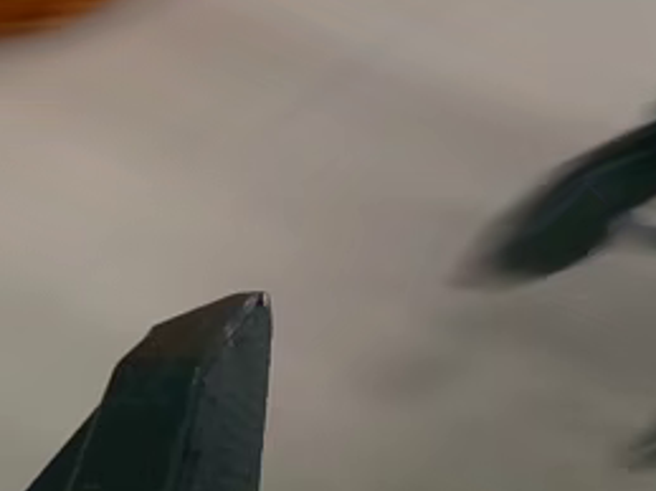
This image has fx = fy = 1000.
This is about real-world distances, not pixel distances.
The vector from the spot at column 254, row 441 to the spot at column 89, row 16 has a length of 451mm.
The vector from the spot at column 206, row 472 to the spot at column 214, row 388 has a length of 7mm.
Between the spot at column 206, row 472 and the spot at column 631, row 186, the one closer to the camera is the spot at column 206, row 472.
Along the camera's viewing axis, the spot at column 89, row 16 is 508mm out.
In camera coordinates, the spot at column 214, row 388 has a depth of 78mm.
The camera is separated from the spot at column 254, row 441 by 91mm.
